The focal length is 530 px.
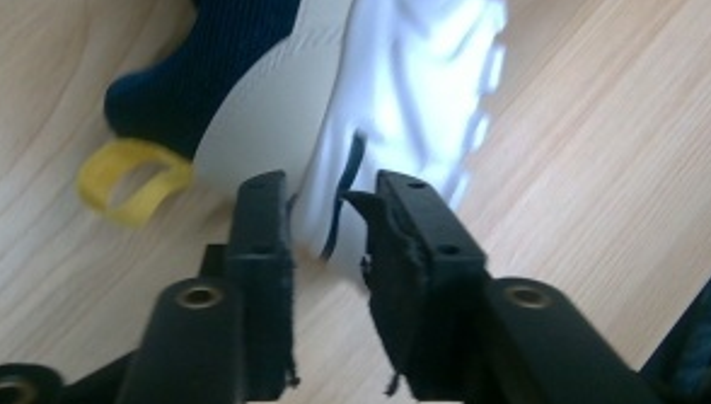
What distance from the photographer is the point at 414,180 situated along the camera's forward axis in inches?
4.41

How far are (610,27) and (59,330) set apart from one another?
0.829 feet

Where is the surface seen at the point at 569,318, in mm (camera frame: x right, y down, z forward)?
(29, 16, 75)

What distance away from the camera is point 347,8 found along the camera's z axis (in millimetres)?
131

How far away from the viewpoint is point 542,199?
22.3 cm

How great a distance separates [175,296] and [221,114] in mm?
75

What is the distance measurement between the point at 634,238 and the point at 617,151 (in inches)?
1.46

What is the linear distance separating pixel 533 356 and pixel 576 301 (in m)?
0.17

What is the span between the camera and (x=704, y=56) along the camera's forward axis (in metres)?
0.25

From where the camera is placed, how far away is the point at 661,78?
9.56 inches

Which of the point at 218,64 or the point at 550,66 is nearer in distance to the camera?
the point at 218,64

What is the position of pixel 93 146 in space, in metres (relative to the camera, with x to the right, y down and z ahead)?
(-0.097, -0.021, 0.185)

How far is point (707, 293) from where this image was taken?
294 millimetres

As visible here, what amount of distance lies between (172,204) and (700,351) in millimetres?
267

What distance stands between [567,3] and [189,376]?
23.2 cm

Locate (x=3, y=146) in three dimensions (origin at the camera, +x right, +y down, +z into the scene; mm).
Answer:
(-127, -20, 177)

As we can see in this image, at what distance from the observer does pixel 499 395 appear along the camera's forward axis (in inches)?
2.94

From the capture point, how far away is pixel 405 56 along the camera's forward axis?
0.13 metres

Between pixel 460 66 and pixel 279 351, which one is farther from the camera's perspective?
pixel 460 66

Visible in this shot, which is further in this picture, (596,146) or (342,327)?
(596,146)

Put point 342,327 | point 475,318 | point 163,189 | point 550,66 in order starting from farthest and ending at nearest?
point 550,66 > point 342,327 > point 163,189 > point 475,318

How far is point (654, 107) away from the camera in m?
0.24

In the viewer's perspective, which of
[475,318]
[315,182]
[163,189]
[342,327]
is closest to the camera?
[475,318]
